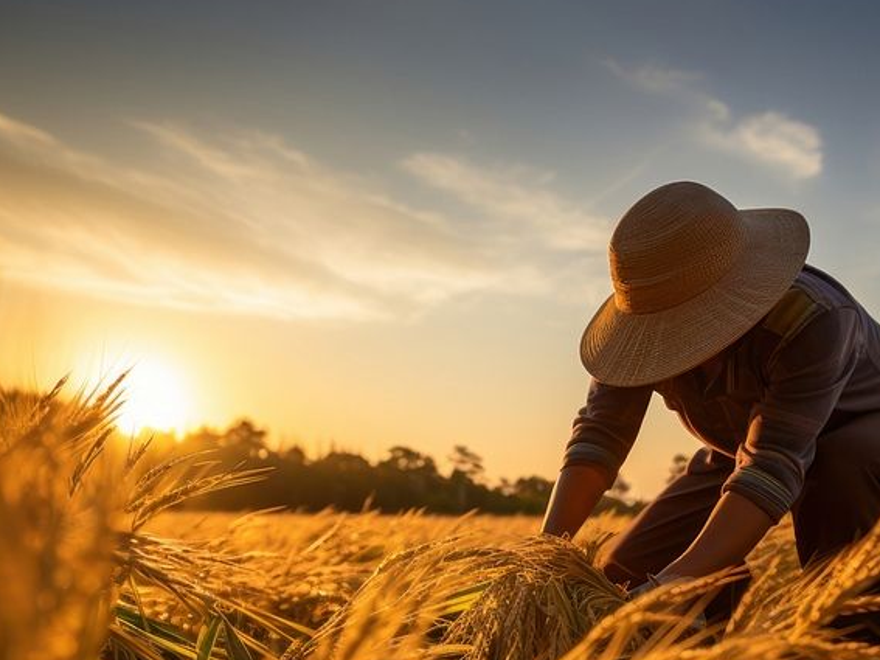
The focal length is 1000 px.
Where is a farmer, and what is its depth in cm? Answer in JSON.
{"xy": [742, 398], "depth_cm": 178.3}
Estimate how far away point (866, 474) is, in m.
1.68
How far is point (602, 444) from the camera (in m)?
1.84
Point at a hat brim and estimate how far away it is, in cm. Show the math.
Pixel: (702, 312)
Edges: (595, 376), (807, 238)
Apparent size = √((807 − 595)² + (376 − 238)²) = 253 px
Actual size ≈ 42.2 cm
Depth = focal length × actual size ÷ apparent size = 1000 × 42.2 ÷ 253 = 166.8 cm
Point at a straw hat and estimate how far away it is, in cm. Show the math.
Pixel: (688, 281)
Edges: (585, 367), (795, 210)
Apparent size = √((795 − 585)² + (367 − 210)²) = 262 px
Actual size ≈ 43.6 cm
Depth = focal length × actual size ÷ apparent size = 1000 × 43.6 ÷ 262 = 166.4 cm
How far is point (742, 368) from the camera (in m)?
1.73
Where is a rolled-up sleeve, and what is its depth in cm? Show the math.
Pixel: (795, 410)
Edges: (755, 503), (841, 308)
Apparent size = √((841 − 755)² + (503 − 308)²) = 213 px
Actual size ≈ 33.3 cm
Depth = focal length × actual size ÷ apparent size = 1000 × 33.3 ÷ 213 = 156.3 cm
